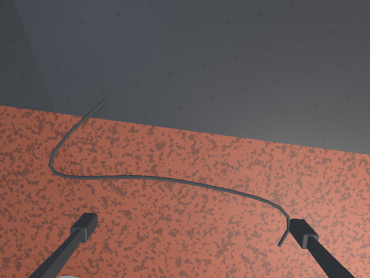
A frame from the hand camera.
The estimated depth of the point at 335,0 from the camera is 273 mm.
The camera's distance to the point at 363,23 comes out to 275 mm.
From where the picture was taken, the point at 111,88 is about 262 mm away.
